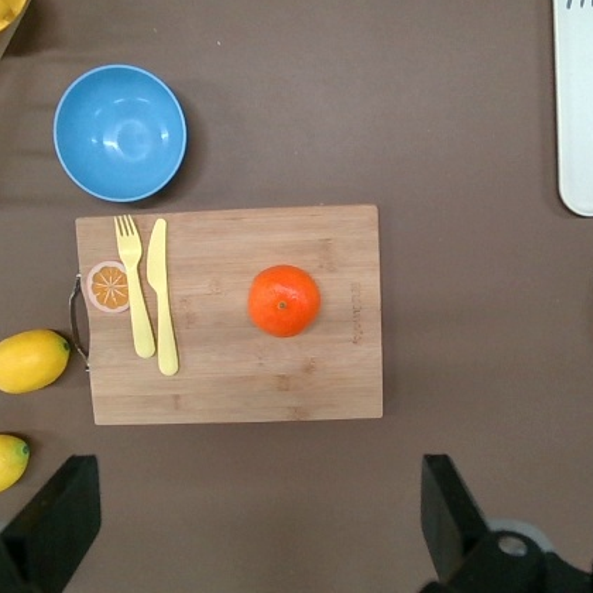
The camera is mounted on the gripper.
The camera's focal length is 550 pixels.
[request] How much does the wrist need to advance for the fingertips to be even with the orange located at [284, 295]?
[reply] 37.5 cm.
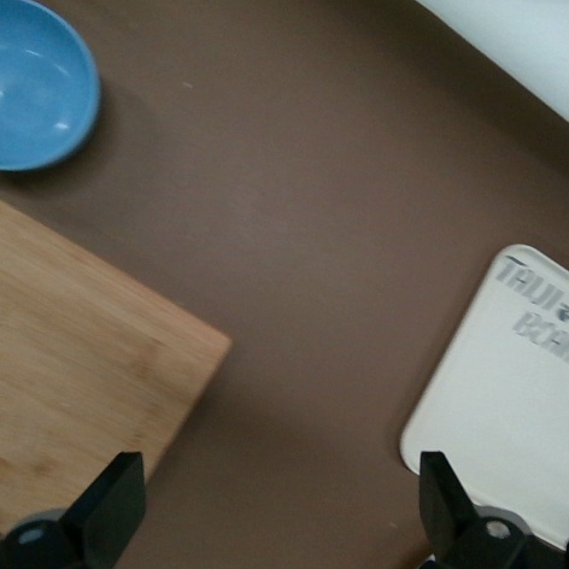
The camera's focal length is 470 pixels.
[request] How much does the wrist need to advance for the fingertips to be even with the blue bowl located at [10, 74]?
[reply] 24.4 cm.
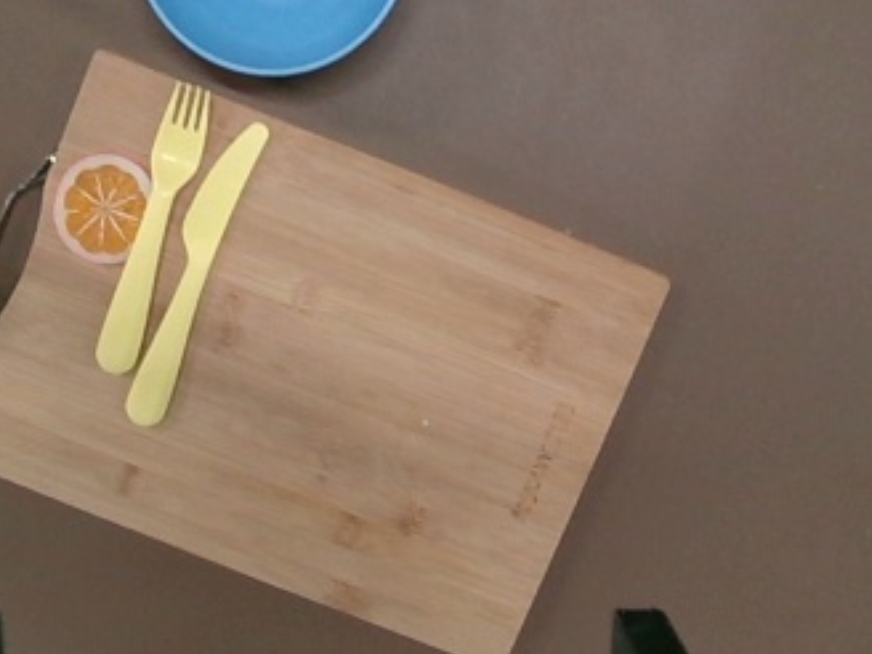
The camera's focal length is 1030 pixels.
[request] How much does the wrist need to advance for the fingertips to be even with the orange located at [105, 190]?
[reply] 38.5 cm.
